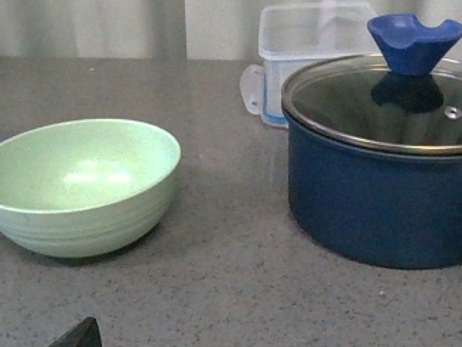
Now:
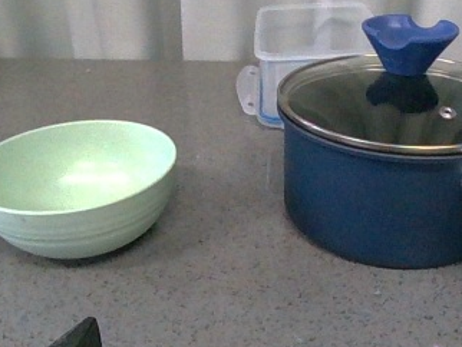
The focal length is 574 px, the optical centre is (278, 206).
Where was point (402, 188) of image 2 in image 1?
[407, 188]
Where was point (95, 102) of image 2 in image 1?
[99, 101]
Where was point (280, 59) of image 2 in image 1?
[284, 58]
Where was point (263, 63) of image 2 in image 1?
[267, 63]
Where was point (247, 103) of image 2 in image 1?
[251, 103]
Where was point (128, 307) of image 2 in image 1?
[132, 306]
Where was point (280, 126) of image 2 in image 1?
[284, 126]
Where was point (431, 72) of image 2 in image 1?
[436, 72]
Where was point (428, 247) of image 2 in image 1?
[432, 247]
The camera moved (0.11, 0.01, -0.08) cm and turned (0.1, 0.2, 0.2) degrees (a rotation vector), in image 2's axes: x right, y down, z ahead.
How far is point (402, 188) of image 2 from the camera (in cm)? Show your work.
In image 1: (407, 188)
Lens distortion: small
Corrected for the turn = (407, 188) rotated by (-0.1, -0.2, -0.2) degrees = (405, 189)
Disparity in x = 405 − 402 = 3 px, too small to triangulate
Estimated depth ≈ 33.2 cm
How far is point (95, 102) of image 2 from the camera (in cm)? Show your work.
In image 1: (99, 101)
Lens distortion: small
Corrected for the turn = (99, 101) rotated by (-0.1, -0.2, -0.2) degrees = (96, 103)
Disparity in x = 96 − 95 = 1 px, too small to triangulate
Estimated depth ≈ 62.8 cm
